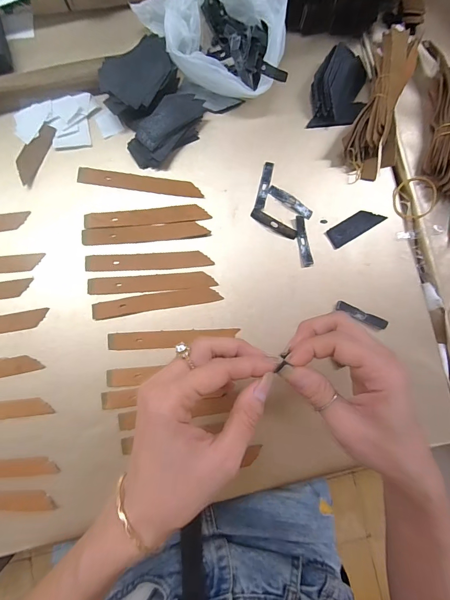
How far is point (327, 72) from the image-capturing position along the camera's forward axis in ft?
1.102

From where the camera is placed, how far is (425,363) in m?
0.342

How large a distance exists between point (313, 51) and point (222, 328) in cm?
32.3

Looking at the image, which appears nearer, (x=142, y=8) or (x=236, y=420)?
(x=236, y=420)

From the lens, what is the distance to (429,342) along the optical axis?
13.45 inches

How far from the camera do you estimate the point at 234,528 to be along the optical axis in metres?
0.382

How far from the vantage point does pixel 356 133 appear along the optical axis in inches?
13.29

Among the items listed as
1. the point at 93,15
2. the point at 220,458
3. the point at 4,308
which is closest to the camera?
the point at 220,458

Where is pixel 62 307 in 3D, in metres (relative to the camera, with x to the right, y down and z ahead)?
(-0.160, 0.007, 0.318)

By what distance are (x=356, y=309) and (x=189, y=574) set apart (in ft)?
1.089

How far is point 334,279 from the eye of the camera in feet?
1.110

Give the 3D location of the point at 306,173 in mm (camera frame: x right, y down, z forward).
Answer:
(88, -136, 350)

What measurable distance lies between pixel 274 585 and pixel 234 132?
498 millimetres

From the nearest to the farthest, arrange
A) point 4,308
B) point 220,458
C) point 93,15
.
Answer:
1. point 220,458
2. point 4,308
3. point 93,15

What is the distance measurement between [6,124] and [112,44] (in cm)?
14.0

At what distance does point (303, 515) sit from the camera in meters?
0.418

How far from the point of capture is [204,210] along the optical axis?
33.5 centimetres

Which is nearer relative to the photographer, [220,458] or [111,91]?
[220,458]

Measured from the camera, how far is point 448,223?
34.8 cm

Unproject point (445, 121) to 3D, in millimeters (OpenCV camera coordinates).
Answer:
(228, -185, 335)

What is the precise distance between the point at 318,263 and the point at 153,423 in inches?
9.24

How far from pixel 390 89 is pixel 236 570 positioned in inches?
21.17

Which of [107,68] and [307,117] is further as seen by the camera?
[307,117]
